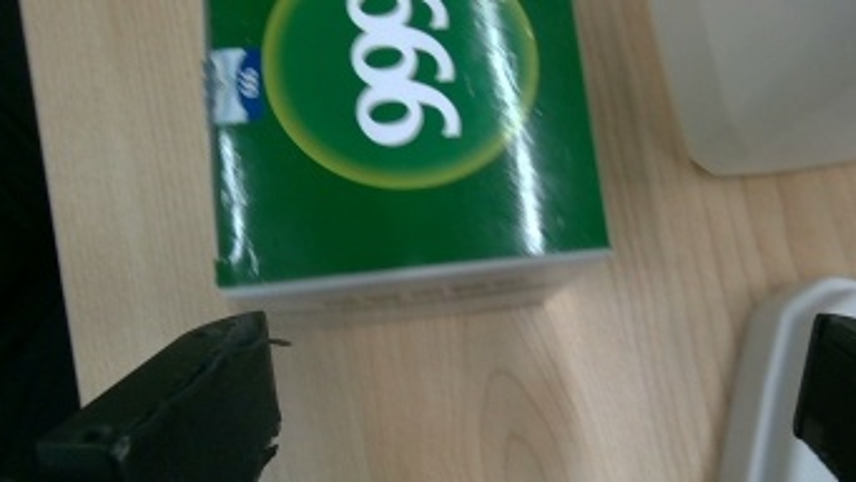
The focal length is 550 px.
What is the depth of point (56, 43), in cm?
18.0
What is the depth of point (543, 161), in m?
0.110
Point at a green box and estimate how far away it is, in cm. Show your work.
Position in the image: (407, 176)
Edges: (214, 154), (593, 154)
Size in the image = 593 - 214 = 379 px
Real size ≈ 7.5 cm
Depth = focal length · real size / size in the image = 550 · 7.5 / 379 = 10.9 cm
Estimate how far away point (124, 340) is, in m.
0.168
